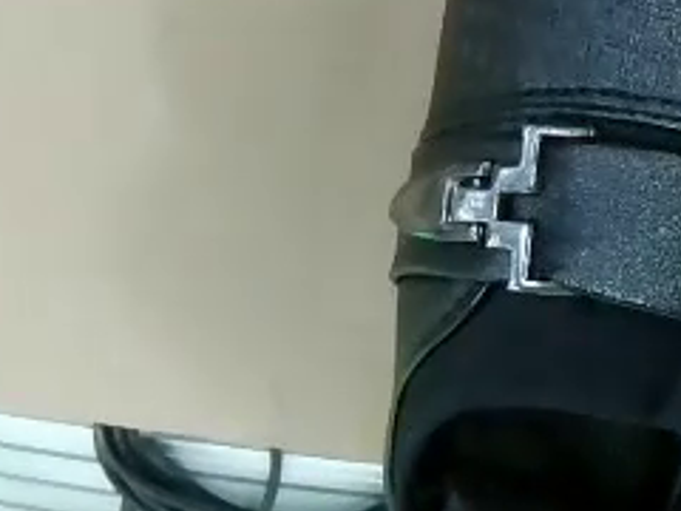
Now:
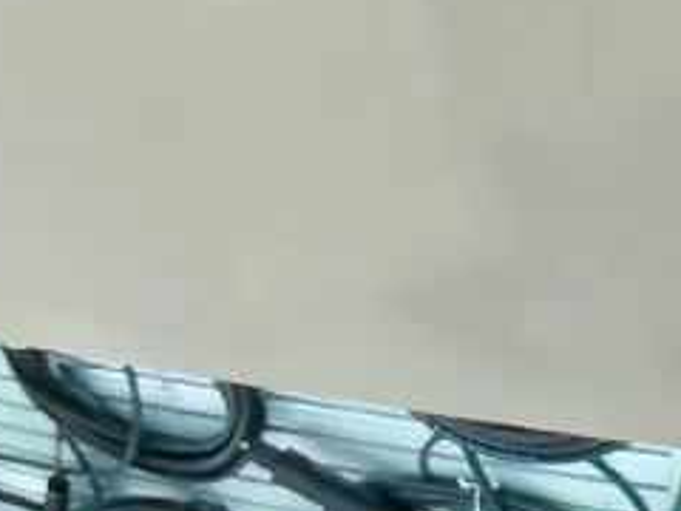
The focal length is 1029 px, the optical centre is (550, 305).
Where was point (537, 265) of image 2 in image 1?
out of view
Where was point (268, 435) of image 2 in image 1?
out of view
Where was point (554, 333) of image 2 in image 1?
out of view
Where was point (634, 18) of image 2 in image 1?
out of view
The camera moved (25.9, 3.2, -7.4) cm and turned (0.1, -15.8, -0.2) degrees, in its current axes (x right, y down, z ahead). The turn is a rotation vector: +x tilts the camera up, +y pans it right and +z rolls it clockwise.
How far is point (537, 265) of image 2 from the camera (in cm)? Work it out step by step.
In image 1: out of view, so can't triangulate
Depth by eye ≈ 27.4 cm
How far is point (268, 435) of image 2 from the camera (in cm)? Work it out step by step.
In image 1: out of view, so can't triangulate
Depth by eye ≈ 61.9 cm
